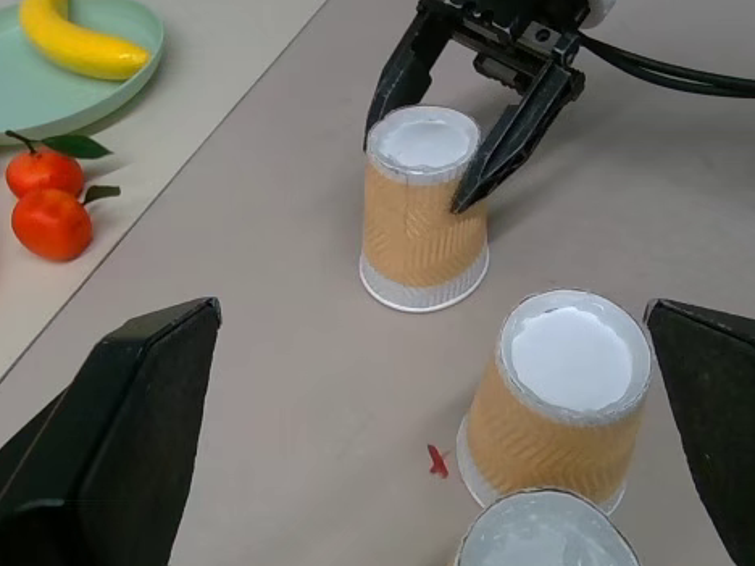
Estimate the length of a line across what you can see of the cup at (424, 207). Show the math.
Physical size ≈ 10.1 cm
Endpoints: (424, 107), (424, 312)
Size in the image = 312 - 107 = 205 px
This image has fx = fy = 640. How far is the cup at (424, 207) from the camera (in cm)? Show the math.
Depth = focal length * physical size / size in the image = 640 * 10.1 / 205 = 31.5 cm
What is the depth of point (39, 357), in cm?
32.8
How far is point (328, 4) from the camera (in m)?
0.549
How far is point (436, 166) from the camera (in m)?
0.276
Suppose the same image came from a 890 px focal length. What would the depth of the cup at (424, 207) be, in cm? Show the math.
Depth = focal length * physical size / size in the image = 890 * 10.1 / 205 = 43.8 cm
